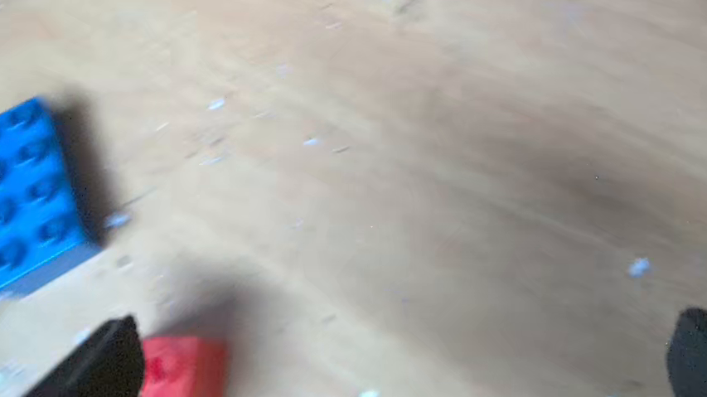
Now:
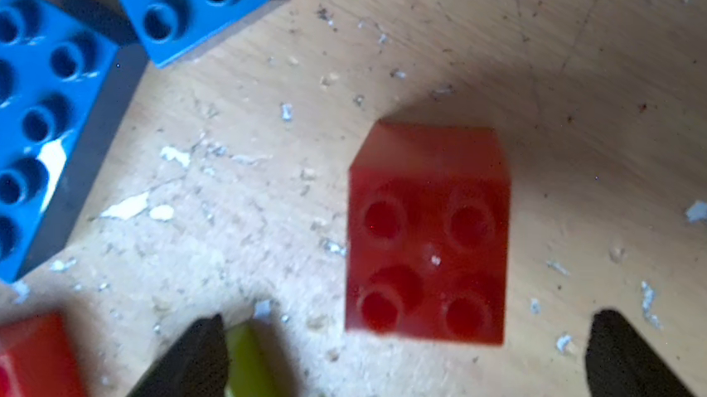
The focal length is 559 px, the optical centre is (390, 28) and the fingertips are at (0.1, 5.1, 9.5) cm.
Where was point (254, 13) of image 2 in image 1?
[71, 255]
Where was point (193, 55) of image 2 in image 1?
[22, 288]
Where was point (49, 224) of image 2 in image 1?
out of view
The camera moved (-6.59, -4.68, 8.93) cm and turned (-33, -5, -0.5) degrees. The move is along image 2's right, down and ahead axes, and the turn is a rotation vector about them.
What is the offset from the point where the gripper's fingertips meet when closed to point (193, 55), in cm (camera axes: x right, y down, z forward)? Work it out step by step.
In image 1: (22, 288)
Lens distortion: small, but non-square pixels can throw off triangulation
Estimated depth ≈ 13.9 cm
Right of the camera = (x − centre x) × depth / focal length = (193 − 390) × 13.9 / 559 = -4.9 cm
Down from the camera = (y − centre y) × depth / focal length = (55 − 28) × 13.9 / 559 = 0.7 cm
From the fingertips = (right, down, depth) − fingertips = (-4.9, 0.7, 13.9) − (0.1, 5.1, 9.5) = (-5.0, -4.4, 4.4) cm
Is that point where the fingertips would close? no
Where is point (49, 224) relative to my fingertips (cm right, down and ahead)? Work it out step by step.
In image 1: out of view, so can't triangulate
Estimated depth ≈ 13.9 cm
Right of the camera ≈ -8.5 cm
Down from the camera ≈ 4.6 cm
From the fingertips = (right, down, depth) − fingertips = (-8.5, 4.6, 13.9) − (0.1, 5.1, 9.5) = (-8.6, -0.5, 4.4) cm
Is that point where the fingertips would close? no
